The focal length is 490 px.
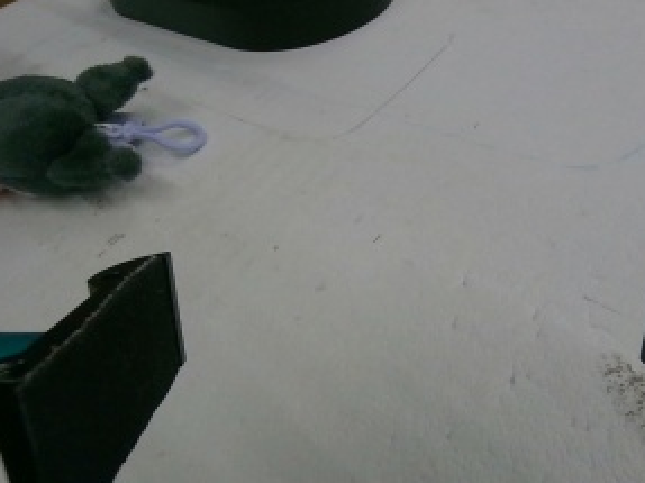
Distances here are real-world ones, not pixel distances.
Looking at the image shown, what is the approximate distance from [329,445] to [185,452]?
0.047 meters

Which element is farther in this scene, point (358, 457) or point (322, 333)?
point (322, 333)

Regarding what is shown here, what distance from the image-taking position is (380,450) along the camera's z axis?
144mm

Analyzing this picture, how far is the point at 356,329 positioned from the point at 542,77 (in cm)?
18.2

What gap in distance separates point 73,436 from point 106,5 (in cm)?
50.9

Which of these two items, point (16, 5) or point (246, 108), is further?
point (16, 5)

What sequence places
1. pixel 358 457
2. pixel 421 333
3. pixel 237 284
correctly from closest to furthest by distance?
pixel 358 457, pixel 421 333, pixel 237 284

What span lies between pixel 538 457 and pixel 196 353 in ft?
0.395

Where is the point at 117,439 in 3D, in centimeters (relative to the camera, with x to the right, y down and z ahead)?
(-3.0, 2.9, 7.3)

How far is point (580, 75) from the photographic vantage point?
0.253 meters

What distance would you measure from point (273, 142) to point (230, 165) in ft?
0.086

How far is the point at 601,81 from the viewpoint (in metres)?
0.246

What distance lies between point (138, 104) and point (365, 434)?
0.882 feet

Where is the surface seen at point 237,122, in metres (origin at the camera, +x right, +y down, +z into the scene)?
(-0.049, -0.069, 0.289)

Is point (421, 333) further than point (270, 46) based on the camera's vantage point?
No

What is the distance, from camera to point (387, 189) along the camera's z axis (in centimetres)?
22.3

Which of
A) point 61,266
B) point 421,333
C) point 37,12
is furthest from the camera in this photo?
point 37,12

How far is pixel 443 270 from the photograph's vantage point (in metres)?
0.185

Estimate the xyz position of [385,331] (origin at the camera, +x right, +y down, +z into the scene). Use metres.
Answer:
(0.023, 0.032, 0.172)

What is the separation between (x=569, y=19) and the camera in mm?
295

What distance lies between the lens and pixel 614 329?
0.153 m

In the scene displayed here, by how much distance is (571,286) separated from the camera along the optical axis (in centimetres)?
16.8

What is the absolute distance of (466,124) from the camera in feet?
0.799
